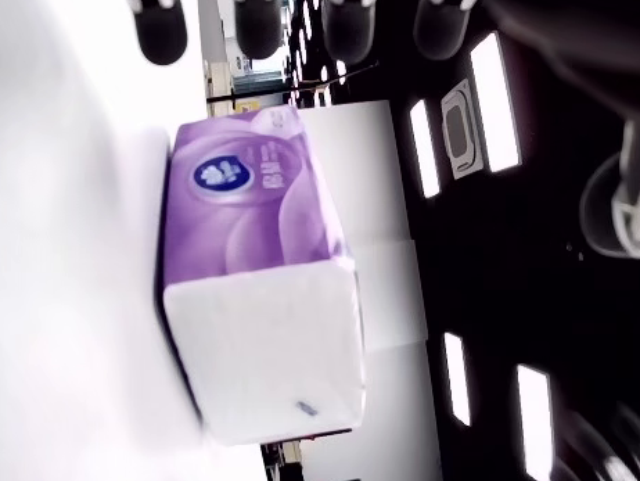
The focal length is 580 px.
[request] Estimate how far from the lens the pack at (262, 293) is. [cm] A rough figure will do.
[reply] 19 centimetres
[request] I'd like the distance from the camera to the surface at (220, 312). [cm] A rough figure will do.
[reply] 20 centimetres
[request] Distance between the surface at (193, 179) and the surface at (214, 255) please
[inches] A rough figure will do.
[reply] 2 inches
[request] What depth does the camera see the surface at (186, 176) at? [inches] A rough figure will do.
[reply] 9 inches
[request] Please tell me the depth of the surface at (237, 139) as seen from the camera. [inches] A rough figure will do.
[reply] 10 inches
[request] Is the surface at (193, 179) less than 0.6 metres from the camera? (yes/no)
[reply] yes
